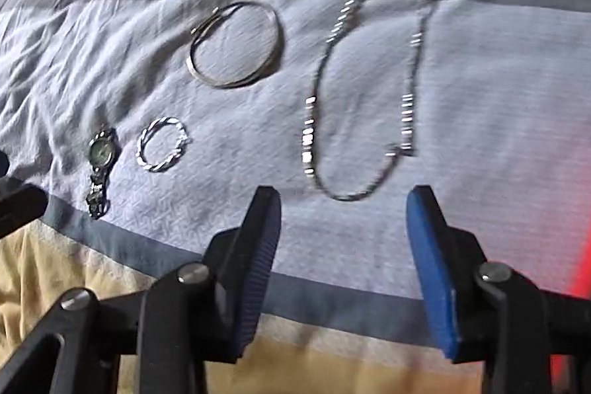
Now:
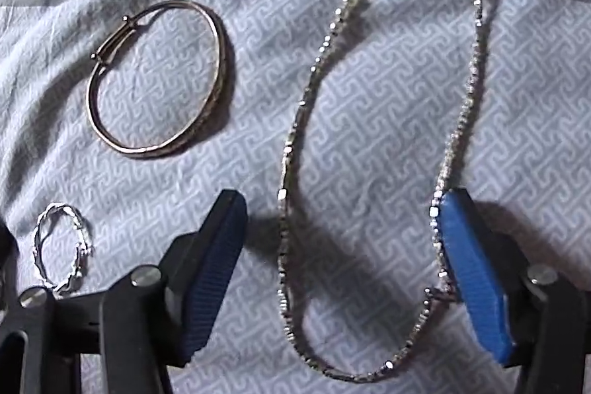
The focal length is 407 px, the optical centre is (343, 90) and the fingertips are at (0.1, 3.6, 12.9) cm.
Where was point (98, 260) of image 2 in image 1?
[194, 145]
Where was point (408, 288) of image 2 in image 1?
[377, 149]
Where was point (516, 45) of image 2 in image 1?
[443, 27]
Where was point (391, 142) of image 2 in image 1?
[370, 75]
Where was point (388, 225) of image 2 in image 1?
[367, 118]
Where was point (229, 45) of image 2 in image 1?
[281, 27]
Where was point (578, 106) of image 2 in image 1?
[476, 60]
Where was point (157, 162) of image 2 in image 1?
[236, 89]
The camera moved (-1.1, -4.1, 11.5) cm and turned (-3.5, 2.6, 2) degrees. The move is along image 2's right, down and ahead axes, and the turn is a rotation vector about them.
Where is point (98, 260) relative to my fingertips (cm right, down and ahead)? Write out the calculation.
Same point in image 1: (194, 145)
Lens distortion: too large to triangulate
Depth ≈ 12.3 cm
Right of the camera ≈ -9.2 cm
Down from the camera ≈ 6.4 cm
From the fingertips = (right, down, depth) - fingertips = (-9.2, 6.4, 12.3) - (0.1, 3.6, 12.9) = (-9.3, 2.8, -0.6) cm
Would the fingertips close on that exact spot? no
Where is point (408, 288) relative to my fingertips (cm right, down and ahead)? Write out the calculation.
Same point in image 1: (377, 149)
Lens distortion: too large to triangulate
Depth ≈ 11.0 cm
Right of the camera ≈ 1.9 cm
Down from the camera ≈ 5.9 cm
From the fingertips = (right, down, depth) - fingertips = (1.9, 5.9, 11.0) - (0.1, 3.6, 12.9) = (1.8, 2.3, -1.9) cm
Would the fingertips close on that exact spot? maybe
